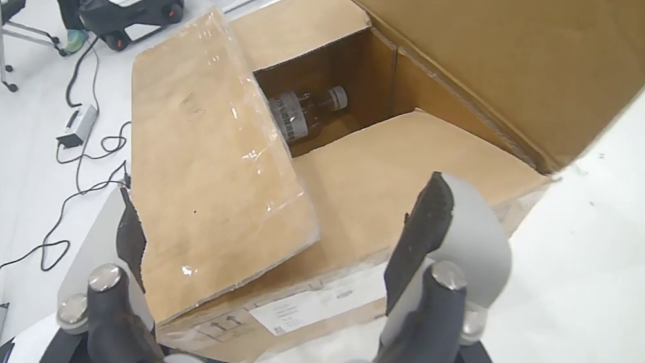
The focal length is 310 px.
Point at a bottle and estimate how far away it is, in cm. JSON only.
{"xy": [300, 117], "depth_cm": 38.6}
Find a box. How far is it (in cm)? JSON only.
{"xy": [501, 1], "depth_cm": 17.6}
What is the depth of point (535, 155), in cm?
16.5
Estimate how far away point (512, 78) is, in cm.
17.3
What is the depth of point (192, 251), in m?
0.17
